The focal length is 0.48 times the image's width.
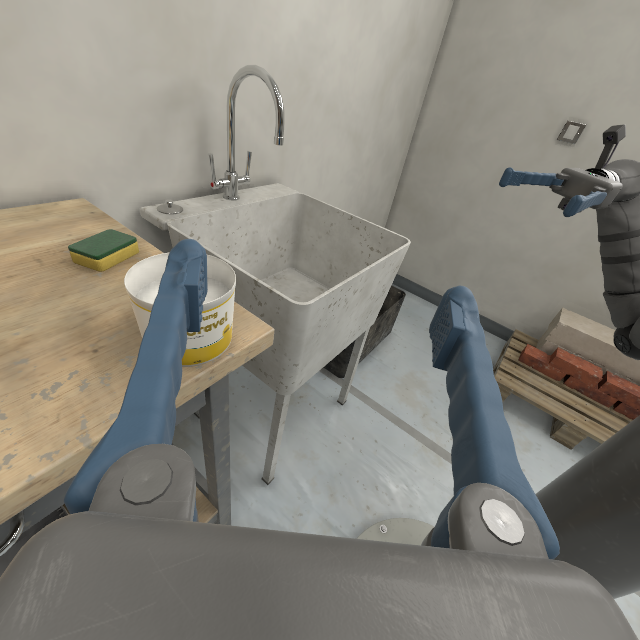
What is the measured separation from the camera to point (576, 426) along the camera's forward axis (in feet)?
4.91

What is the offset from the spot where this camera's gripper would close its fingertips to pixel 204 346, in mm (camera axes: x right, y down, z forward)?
(-155, 52, 245)

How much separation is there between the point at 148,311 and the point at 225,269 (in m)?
0.13

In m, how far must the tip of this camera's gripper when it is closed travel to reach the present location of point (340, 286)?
0.57

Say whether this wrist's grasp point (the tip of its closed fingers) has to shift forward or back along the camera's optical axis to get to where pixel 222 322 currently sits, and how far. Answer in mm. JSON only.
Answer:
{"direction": "forward", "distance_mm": 245}

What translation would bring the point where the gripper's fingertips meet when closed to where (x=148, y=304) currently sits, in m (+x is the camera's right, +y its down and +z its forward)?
(-0.197, 0.000, 0.186)

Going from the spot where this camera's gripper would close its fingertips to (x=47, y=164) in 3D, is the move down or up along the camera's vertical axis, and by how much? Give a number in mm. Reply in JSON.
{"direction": "up", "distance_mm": 324}

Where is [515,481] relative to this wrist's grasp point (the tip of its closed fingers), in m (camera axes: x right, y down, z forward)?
(0.048, 0.059, -0.093)

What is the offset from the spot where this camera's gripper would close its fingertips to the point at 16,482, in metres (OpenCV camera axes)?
(-0.285, 0.168, 0.122)

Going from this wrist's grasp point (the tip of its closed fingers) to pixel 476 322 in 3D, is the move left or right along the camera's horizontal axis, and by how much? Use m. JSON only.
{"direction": "right", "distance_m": 0.072}

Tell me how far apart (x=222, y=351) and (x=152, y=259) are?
157 millimetres

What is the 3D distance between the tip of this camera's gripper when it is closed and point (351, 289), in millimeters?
644

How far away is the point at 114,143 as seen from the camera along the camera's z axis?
782mm

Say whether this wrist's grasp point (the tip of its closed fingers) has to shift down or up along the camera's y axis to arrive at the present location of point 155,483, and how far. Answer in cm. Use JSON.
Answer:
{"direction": "down", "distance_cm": 5.0}

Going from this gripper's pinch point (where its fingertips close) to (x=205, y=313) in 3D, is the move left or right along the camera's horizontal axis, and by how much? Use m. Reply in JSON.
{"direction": "left", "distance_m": 0.141}

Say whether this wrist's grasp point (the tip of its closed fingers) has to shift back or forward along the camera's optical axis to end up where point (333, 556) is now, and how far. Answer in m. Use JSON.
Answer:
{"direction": "back", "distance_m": 0.125}

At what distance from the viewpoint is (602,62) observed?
1427 millimetres

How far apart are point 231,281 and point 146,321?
12.2 centimetres

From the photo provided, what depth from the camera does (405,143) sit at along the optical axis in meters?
1.99

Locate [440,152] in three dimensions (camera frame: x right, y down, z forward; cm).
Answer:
(73.9, -102.7, 196.3)
